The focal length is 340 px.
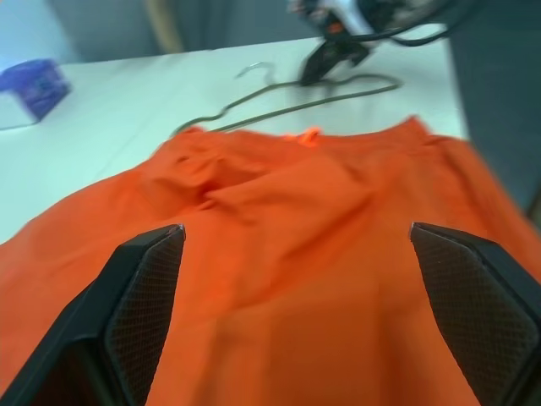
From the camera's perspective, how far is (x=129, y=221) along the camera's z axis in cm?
26.8

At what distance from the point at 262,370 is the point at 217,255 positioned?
8.5 centimetres

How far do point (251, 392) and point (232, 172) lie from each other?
0.167m

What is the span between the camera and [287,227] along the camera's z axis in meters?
0.221

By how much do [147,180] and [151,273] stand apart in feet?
0.705

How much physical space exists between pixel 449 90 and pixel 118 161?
1.261ft

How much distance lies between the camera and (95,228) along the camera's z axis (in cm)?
27.3

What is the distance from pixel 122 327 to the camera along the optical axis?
0.062 meters

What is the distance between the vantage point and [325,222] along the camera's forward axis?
218 millimetres

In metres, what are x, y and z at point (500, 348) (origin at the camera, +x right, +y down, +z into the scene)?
(0.045, 0.028, 0.064)

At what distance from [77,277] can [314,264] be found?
171 mm

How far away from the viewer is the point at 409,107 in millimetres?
347

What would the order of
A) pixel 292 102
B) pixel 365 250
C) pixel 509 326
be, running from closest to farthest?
pixel 509 326, pixel 365 250, pixel 292 102

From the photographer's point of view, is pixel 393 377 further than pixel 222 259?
No

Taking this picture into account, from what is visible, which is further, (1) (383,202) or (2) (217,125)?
(2) (217,125)

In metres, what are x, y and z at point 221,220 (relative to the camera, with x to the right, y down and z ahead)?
(-0.036, 0.012, 0.248)

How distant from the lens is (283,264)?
20.9 cm

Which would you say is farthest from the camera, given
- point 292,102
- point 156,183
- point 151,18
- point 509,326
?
point 151,18

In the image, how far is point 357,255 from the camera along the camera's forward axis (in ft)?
0.653

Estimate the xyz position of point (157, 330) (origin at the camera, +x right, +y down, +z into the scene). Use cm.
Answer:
(-2.7, 3.0, 7.9)

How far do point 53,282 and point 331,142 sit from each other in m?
0.250

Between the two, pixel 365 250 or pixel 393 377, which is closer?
pixel 393 377

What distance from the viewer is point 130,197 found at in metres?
0.287
